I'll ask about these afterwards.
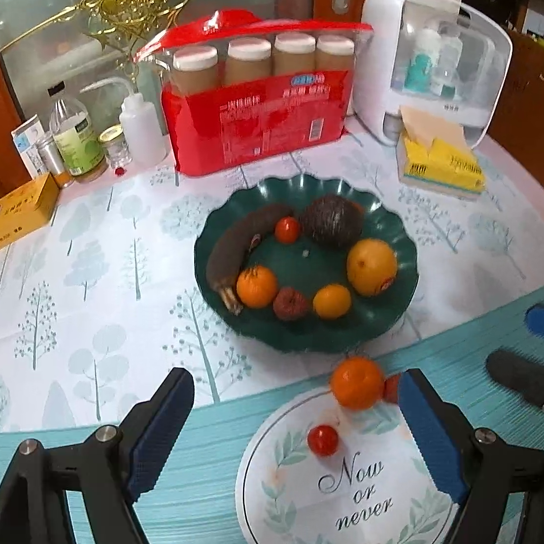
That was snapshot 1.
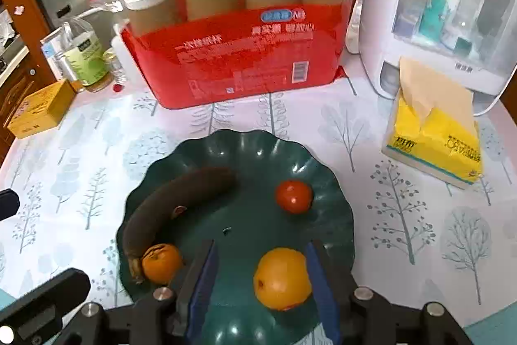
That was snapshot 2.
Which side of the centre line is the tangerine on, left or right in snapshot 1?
Right.
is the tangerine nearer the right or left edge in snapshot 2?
Left.
